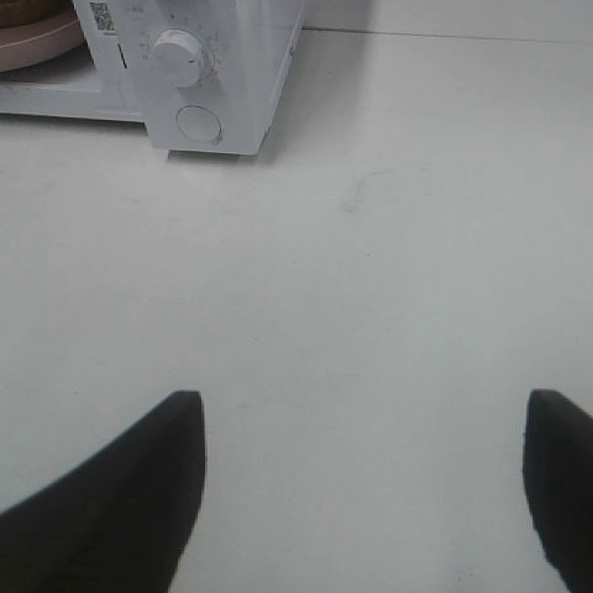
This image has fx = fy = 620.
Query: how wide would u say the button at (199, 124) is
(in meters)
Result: 0.035
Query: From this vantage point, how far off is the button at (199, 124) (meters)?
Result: 0.503
